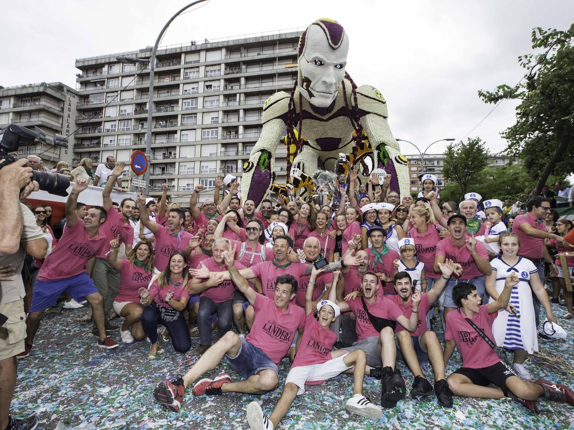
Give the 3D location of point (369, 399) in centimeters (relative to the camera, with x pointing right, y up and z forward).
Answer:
(72, -162, 303)

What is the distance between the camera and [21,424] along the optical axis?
8.13ft

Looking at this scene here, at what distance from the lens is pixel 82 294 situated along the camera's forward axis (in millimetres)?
4110

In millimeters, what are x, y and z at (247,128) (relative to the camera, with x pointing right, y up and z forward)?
(-4119, 9013, 36140)

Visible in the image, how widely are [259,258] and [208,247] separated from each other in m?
0.82

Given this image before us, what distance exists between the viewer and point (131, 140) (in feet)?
128

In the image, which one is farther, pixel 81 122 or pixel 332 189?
pixel 81 122

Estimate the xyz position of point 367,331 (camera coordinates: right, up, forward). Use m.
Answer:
(0.85, -1.23, 3.63)

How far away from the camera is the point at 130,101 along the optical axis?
39.4m

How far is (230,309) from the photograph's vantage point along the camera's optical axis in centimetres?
421

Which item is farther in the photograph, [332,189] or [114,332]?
[332,189]

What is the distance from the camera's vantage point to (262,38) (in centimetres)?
3688

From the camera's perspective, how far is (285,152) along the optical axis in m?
33.7

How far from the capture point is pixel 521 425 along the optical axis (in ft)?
8.71

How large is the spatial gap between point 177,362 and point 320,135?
16.8 feet

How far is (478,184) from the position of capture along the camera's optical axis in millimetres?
27821

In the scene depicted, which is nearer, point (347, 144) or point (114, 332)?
point (114, 332)

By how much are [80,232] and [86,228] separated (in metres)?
0.14

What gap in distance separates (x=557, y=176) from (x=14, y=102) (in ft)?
166

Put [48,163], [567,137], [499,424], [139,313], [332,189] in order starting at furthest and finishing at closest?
[48,163] > [567,137] > [332,189] > [139,313] > [499,424]

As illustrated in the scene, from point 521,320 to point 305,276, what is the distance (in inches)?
87.5

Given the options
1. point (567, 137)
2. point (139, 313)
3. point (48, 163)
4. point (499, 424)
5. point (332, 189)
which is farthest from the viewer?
point (48, 163)

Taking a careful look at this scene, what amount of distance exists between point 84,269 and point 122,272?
0.47m
